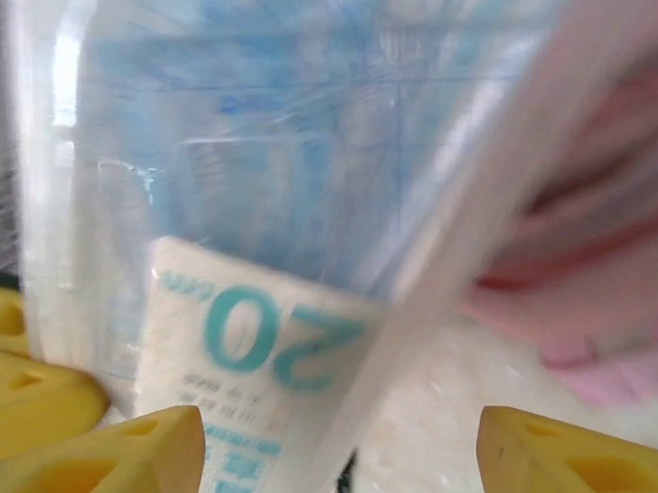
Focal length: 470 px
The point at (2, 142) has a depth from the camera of 72.1 cm.
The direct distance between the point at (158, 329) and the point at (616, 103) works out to 22.6 cm.
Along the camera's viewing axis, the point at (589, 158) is 22.1 cm out.
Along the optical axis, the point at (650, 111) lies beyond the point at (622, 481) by 13.6 cm.
